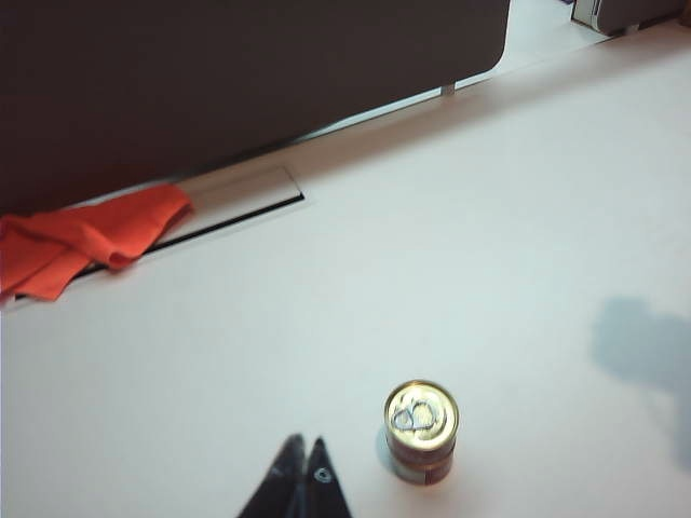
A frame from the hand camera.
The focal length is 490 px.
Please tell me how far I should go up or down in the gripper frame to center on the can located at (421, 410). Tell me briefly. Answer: It's 194 mm down in the gripper's frame.
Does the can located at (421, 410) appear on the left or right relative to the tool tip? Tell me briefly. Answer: From what I can see, right.
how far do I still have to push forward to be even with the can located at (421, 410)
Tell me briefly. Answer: Approximately 200 mm.
